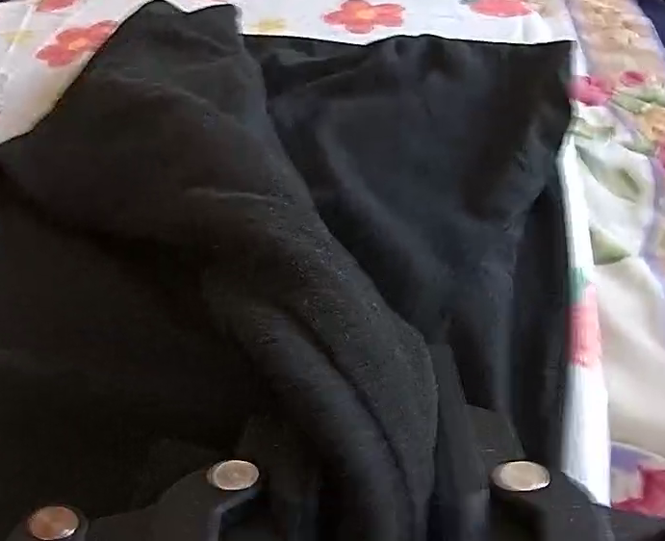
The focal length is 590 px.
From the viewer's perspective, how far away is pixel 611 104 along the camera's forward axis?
755mm

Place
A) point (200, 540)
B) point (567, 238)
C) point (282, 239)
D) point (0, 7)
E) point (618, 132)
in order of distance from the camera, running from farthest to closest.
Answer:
point (618, 132) > point (0, 7) > point (567, 238) > point (282, 239) > point (200, 540)

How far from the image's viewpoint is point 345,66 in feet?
0.979

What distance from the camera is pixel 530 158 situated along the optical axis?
23.6 centimetres

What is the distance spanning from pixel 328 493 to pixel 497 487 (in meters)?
0.025

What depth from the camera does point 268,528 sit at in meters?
0.076

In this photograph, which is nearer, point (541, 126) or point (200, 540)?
point (200, 540)

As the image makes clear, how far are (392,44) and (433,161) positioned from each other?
3.66 inches

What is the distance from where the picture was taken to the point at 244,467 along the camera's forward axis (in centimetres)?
8.4

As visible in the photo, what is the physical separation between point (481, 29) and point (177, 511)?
35.9cm

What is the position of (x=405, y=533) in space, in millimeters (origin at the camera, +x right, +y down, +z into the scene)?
(10, 39, 81)

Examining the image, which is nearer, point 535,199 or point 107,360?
point 107,360

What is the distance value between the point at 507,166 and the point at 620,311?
0.357 metres

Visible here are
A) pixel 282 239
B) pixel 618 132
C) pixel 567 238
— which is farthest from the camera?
pixel 618 132

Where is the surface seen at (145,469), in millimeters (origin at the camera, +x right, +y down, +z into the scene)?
(-48, 51, 142)

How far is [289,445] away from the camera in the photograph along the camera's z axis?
93 mm

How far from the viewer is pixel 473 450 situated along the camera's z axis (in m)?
0.084

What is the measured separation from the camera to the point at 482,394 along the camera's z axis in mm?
176

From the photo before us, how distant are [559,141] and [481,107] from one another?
0.142 feet

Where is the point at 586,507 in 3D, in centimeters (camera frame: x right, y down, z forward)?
(3.2, 3.2, 6.8)

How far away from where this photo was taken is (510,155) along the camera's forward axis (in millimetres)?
239

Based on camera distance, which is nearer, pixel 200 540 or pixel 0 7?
pixel 200 540

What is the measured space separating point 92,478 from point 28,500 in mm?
21
